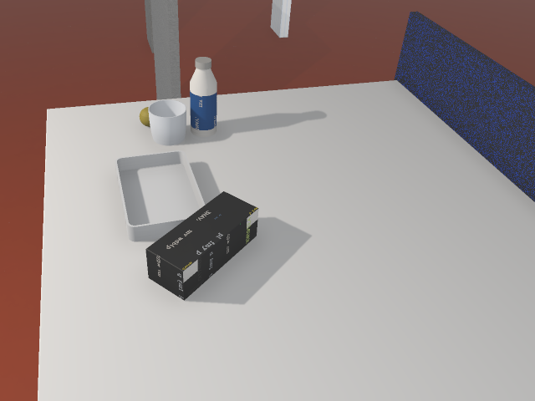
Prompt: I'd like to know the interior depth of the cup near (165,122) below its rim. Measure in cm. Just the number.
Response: 6

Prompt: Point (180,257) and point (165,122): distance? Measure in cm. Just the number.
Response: 37

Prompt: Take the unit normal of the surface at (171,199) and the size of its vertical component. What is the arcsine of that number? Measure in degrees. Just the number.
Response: 90

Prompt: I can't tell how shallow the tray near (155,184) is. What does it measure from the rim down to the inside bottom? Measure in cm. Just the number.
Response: 3

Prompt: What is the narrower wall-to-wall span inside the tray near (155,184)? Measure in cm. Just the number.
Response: 12

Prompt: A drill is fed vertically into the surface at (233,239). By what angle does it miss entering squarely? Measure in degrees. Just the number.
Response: 90

